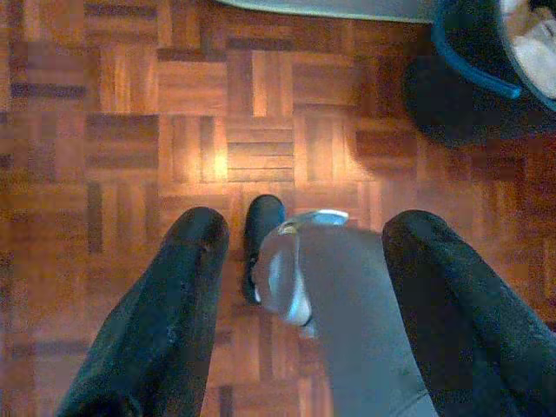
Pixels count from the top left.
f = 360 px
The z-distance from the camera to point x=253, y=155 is 25.4 in.
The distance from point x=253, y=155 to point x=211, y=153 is 2.9 in.
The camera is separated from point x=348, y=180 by 26.4 in.
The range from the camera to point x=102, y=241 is 23.9 in.
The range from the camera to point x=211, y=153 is 25.0 in.
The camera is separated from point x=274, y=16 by 25.7 in.
